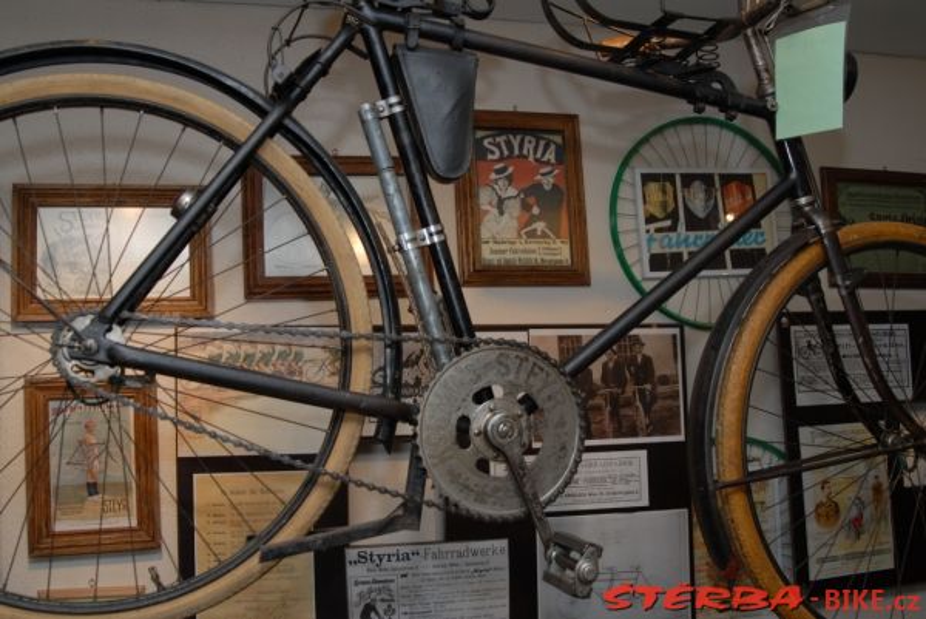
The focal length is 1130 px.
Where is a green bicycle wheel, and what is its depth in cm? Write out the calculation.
Pixel: (692, 210)
Edge pixels: (672, 318), (707, 118)
Apparent size = √((707 − 672)² + (318 − 118)²) = 203 px
True size ≈ 33.2 cm
Distance from the camera = focal length × true size ÷ apparent size = 1130 × 33.2 ÷ 203 = 184.8 cm
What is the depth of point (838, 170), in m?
1.920
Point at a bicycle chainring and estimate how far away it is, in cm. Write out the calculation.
Pixel: (496, 402)
Edge pixels: (456, 510), (540, 352)
Apparent size = √((540 − 456)² + (510 − 352)²) = 179 px
True size ≈ 22.3 cm
Distance from the camera = focal length × true size ÷ apparent size = 1130 × 22.3 ÷ 179 = 140.8 cm
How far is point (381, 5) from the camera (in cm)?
143.2
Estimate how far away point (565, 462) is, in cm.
143.8
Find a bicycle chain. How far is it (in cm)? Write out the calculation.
Pixel: (269, 451)
Edge pixels: (56, 368), (574, 391)
Apparent size = √((574 − 56)² + (391 − 368)²) = 519 px
True size ≈ 63.4 cm
Distance from the camera = focal length × true size ÷ apparent size = 1130 × 63.4 ÷ 519 = 138.0 cm
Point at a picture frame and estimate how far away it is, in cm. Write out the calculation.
Pixel: (82, 258)
Edge pixels: (16, 243), (209, 258)
Apparent size = √((209 − 16)² + (258 − 243)²) = 194 px
True size ≈ 27.4 cm
Distance from the camera = focal length × true size ÷ apparent size = 1130 × 27.4 ÷ 194 = 159.6 cm
